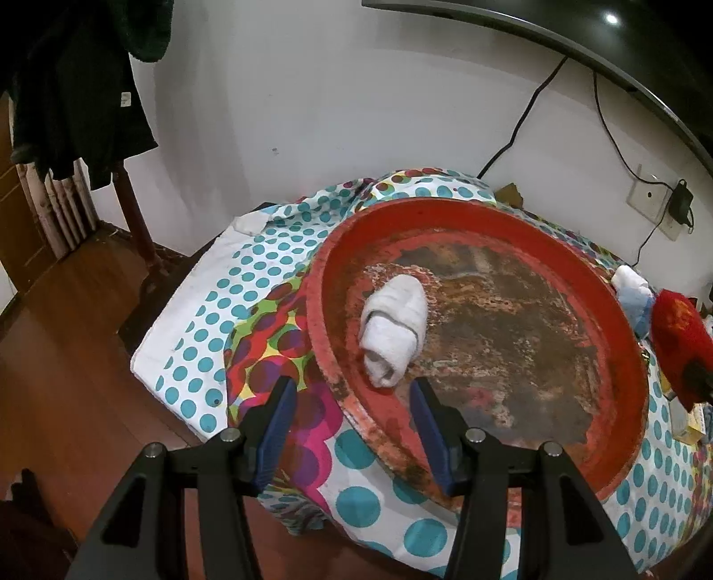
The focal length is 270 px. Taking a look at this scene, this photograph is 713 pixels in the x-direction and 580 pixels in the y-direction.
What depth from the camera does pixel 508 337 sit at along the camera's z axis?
0.204m

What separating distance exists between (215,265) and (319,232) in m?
0.222

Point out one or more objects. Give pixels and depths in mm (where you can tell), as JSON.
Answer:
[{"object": "round red tray", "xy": [624, 357]}, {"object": "rolled white sock", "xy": [394, 330], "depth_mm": 162}]

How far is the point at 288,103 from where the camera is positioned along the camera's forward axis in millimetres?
452

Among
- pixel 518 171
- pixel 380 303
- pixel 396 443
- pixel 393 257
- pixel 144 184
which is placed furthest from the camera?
pixel 144 184

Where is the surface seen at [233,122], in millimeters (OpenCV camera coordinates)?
(-300, -469, 529)

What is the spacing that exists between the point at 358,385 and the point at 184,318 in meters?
0.350

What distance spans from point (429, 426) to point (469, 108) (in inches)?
18.88

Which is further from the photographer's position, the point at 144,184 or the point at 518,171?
the point at 144,184

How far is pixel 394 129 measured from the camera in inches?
16.56

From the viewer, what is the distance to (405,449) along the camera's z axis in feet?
0.467

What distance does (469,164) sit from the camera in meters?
0.405

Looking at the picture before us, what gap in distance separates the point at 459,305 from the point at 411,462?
0.516 ft

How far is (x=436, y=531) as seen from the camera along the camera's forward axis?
0.108 m

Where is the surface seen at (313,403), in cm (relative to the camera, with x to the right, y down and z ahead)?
(-2.4, 5.9, 16.1)

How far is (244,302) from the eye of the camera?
41.5 cm

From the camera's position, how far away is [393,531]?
0.110m

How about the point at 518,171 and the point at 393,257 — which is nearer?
the point at 393,257
